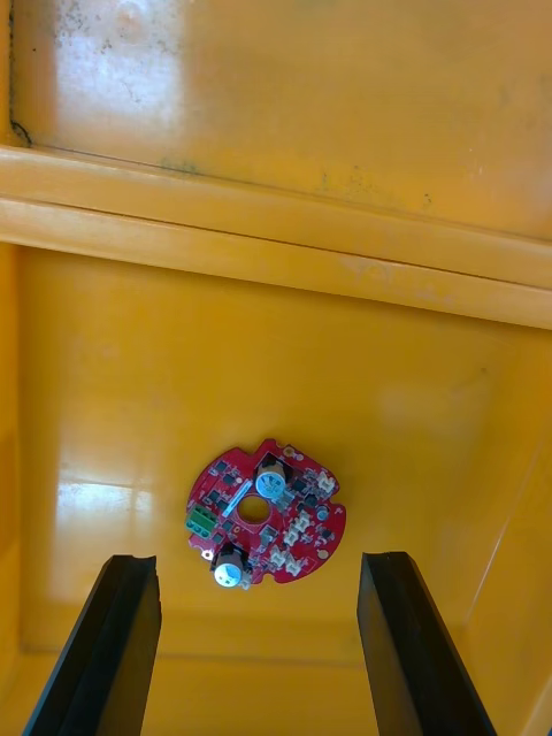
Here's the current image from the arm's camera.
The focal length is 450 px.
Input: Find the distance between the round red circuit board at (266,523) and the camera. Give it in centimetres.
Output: 26.4
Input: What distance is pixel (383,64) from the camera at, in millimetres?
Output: 200
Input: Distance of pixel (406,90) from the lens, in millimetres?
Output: 204
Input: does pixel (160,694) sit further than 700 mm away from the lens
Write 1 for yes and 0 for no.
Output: 0
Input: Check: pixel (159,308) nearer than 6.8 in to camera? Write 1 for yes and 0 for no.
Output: 0
